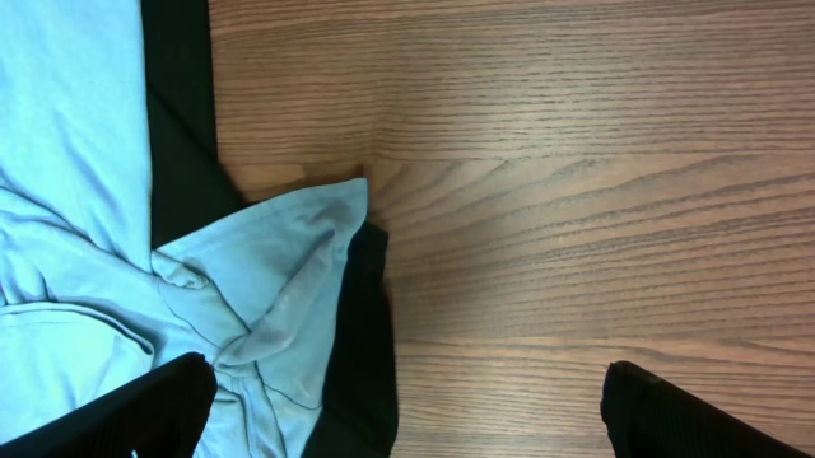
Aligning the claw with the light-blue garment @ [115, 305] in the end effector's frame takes 20.1 centimeters to the left and 9.8 centimeters down.
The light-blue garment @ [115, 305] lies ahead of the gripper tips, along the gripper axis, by 15.8 centimeters.
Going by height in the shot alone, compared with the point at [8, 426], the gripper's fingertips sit higher.
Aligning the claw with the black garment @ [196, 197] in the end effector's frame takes 13.7 centimeters to the left and 2.7 centimeters down.
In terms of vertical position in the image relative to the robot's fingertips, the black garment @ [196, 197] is further up.
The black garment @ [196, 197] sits 22.7 centimeters from the gripper's fingertips.
